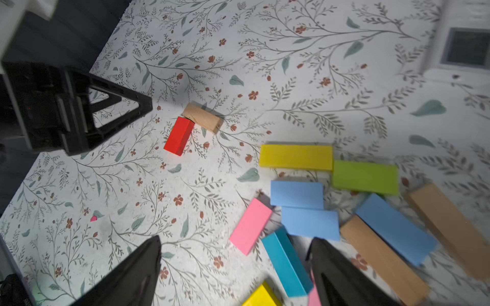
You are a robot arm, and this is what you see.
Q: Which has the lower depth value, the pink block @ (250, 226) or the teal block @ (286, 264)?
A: teal block
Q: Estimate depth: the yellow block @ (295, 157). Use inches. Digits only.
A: 8.7
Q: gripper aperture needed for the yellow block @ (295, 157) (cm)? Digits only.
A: 3.0
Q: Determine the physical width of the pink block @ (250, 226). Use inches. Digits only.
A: 1.1
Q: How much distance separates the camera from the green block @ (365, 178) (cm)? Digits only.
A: 19.0
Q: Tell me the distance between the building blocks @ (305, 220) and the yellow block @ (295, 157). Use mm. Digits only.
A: 71
